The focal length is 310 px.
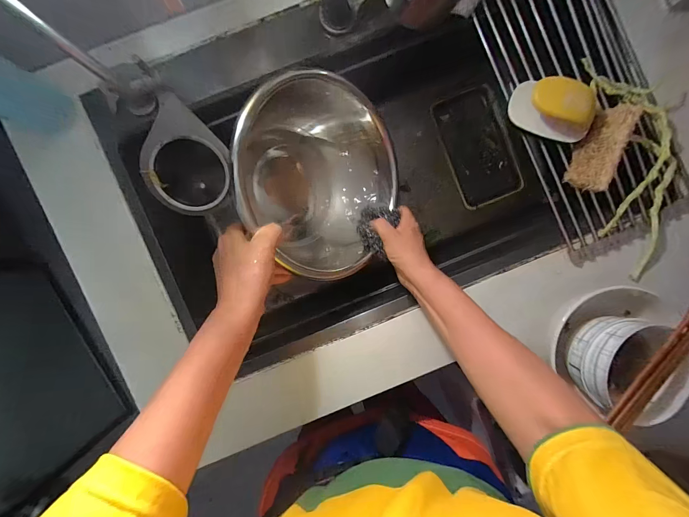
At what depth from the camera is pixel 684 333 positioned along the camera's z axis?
0.358 metres

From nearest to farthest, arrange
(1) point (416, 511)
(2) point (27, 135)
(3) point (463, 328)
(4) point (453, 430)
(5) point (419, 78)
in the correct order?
(1) point (416, 511), (3) point (463, 328), (2) point (27, 135), (4) point (453, 430), (5) point (419, 78)

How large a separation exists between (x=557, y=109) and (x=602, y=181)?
0.396ft

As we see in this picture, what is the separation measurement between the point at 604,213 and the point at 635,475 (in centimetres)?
36.2

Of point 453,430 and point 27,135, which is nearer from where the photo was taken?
point 27,135

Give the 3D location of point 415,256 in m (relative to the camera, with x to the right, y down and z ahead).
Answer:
(0.093, -0.002, 0.404)

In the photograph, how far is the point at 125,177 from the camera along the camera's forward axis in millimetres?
433

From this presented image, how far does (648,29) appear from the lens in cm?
45.3

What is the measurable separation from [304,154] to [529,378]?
1.383 ft

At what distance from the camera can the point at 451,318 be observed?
0.368 metres

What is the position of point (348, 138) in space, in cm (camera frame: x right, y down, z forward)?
(0.6, -18.4, 46.9)

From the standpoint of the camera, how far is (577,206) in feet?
1.475

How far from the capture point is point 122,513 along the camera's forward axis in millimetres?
195

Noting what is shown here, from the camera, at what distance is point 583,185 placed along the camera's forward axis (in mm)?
422

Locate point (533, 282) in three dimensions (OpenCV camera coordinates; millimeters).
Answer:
(280, 36, 455)

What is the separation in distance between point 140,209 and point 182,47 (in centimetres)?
22.7

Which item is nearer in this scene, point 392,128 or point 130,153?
point 130,153

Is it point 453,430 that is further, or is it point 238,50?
point 238,50

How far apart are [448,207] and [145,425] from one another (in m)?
0.603

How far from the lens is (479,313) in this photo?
351 millimetres

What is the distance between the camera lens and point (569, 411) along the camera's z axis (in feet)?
0.944

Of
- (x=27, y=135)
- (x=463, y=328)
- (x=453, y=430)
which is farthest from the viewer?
(x=453, y=430)

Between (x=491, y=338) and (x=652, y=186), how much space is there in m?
0.360
